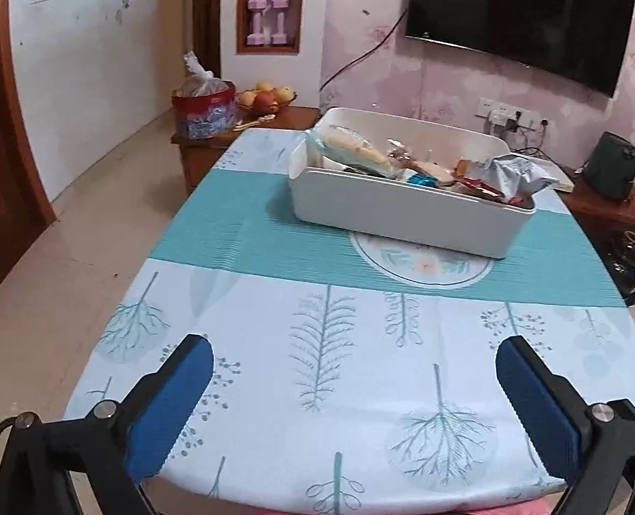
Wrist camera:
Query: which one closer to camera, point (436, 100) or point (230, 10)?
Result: Between point (436, 100) and point (230, 10), the one that comes first in depth is point (230, 10).
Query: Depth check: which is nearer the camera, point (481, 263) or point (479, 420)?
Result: Between point (481, 263) and point (479, 420), the one that comes first in depth is point (479, 420).
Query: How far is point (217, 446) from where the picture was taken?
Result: The range from the camera to point (217, 446) is 23.4 cm.
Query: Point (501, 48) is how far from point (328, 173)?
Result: Taking depth into account, point (328, 173) and point (501, 48) are 127.0 cm apart.
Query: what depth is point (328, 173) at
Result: Judging by eye, point (328, 173) is 38.0 cm from the camera.
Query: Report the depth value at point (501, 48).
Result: The z-distance from the camera to point (501, 48) is 105.9 cm.
